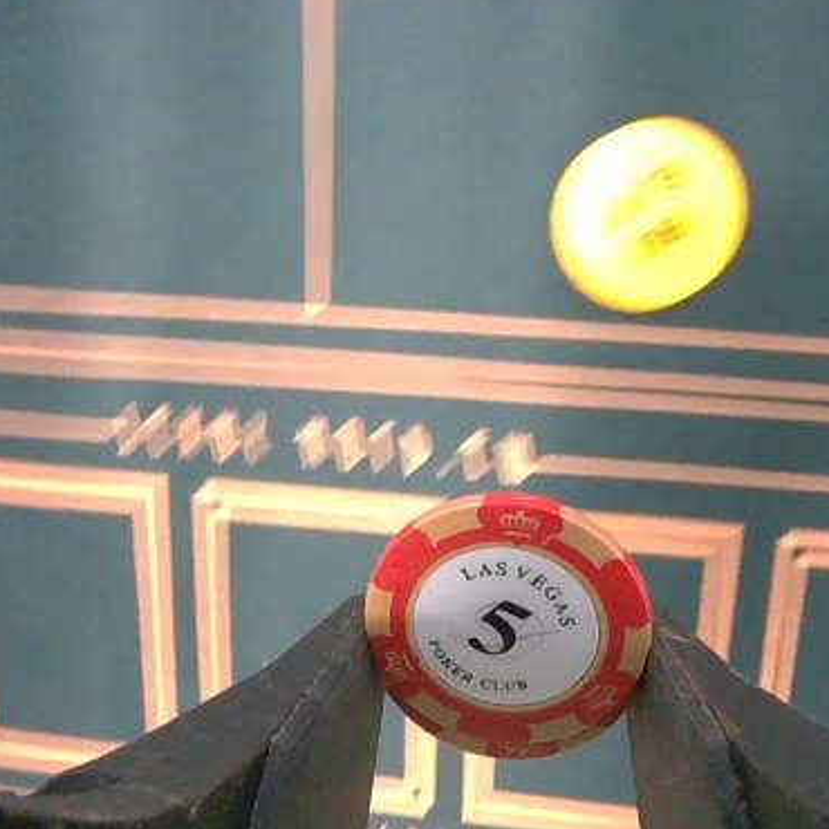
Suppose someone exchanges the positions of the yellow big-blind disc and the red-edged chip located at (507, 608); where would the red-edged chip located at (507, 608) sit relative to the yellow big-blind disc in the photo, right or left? right
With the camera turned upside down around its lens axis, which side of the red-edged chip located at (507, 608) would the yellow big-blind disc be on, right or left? left
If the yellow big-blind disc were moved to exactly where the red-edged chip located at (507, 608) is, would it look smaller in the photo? no
